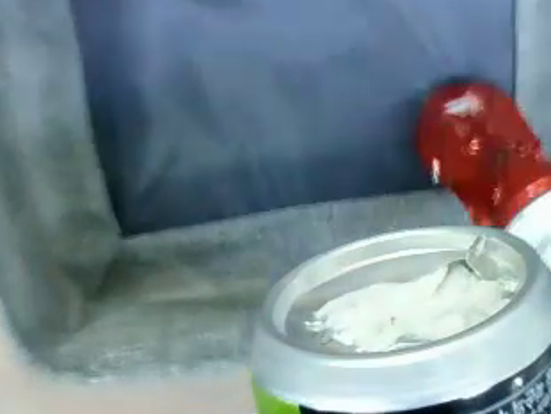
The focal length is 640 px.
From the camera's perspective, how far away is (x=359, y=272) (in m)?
0.12

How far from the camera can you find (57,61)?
0.913ft

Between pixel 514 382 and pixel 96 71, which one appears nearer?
pixel 514 382

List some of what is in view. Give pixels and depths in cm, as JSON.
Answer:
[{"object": "silver can", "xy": [411, 370], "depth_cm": 9.0}]

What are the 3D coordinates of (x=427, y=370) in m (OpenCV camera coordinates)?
(0.022, 0.024, 0.090)

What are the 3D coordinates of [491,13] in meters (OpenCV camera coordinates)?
(0.099, -0.095, 0.289)

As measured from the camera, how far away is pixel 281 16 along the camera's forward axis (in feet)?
0.93

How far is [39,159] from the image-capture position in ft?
0.94

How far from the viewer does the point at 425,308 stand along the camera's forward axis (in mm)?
107

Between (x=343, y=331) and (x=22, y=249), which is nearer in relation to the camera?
(x=343, y=331)

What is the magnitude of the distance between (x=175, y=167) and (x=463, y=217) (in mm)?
146

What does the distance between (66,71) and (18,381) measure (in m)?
0.18

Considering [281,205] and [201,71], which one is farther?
[281,205]

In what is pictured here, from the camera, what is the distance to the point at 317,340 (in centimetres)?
10.4

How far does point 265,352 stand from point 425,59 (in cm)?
22.5

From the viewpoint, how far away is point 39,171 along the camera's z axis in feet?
0.95

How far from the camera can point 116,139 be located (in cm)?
30.0

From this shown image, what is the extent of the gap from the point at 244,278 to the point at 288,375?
214 millimetres
